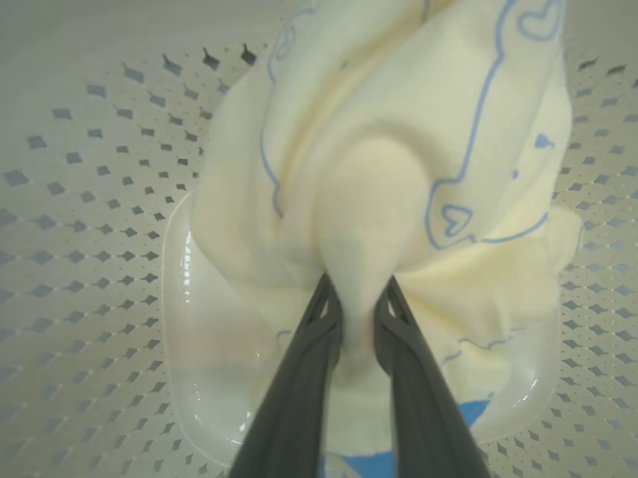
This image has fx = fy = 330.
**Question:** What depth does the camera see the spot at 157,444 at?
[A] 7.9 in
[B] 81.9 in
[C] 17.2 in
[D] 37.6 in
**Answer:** A

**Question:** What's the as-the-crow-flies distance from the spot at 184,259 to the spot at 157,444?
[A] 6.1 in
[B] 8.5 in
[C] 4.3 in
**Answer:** C

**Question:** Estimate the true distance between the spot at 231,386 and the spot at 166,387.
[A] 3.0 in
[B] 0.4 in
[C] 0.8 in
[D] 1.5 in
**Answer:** D

